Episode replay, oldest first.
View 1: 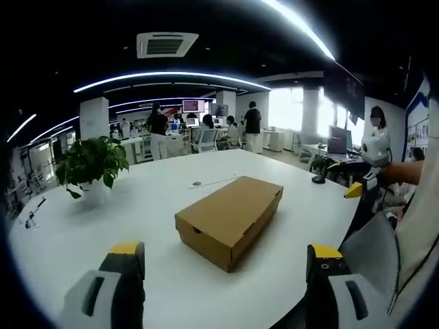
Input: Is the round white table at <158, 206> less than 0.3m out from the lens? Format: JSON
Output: {"value": false}
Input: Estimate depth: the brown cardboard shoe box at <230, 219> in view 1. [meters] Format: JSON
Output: {"value_m": 0.29}
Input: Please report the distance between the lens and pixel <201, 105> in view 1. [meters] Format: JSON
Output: {"value_m": 3.20}
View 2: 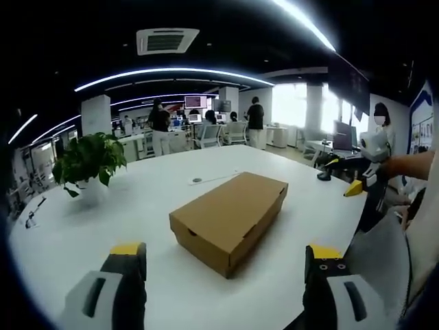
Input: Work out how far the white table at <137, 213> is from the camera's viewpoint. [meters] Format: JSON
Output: {"value_m": 0.40}
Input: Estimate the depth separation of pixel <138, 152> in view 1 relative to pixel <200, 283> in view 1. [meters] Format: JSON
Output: {"value_m": 2.69}
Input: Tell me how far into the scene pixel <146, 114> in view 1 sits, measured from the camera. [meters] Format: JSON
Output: {"value_m": 5.32}
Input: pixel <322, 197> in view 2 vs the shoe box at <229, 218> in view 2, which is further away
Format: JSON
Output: {"value": "pixel <322, 197> in view 2"}
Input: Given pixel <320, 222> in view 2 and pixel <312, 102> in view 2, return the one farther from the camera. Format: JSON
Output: {"value": "pixel <312, 102> in view 2"}
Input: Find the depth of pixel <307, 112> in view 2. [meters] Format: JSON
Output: {"value_m": 3.74}
